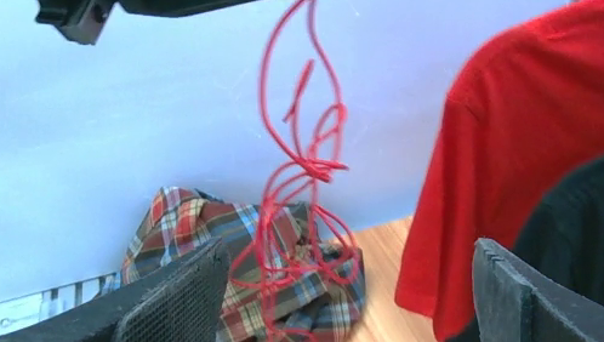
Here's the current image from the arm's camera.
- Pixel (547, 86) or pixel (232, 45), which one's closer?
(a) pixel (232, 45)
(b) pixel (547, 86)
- b
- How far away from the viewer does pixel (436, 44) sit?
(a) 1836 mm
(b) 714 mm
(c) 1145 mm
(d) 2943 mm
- b
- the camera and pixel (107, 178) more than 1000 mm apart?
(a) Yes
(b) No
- b
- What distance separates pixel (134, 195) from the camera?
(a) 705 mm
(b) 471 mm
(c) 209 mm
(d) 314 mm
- a
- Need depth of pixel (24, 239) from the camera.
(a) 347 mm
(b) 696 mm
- b
